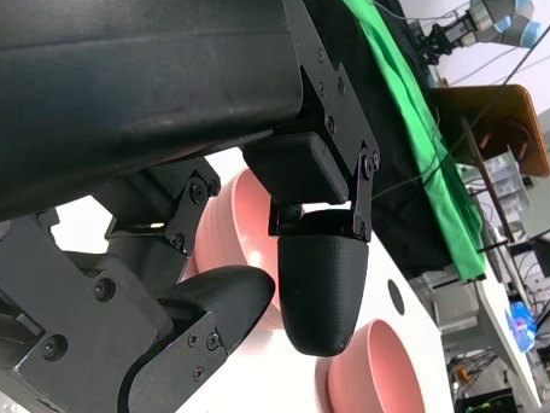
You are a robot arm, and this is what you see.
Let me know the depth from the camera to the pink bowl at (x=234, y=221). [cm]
29.1 centimeters
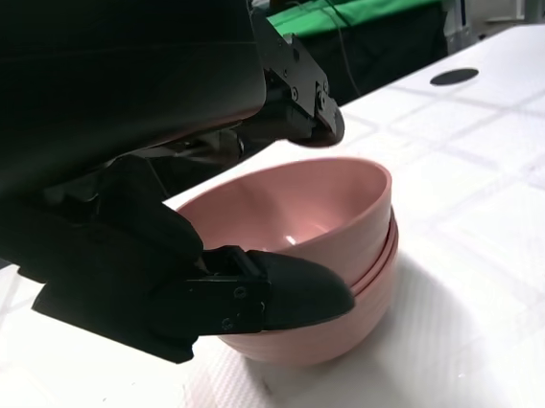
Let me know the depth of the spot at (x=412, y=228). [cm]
28.2 centimeters
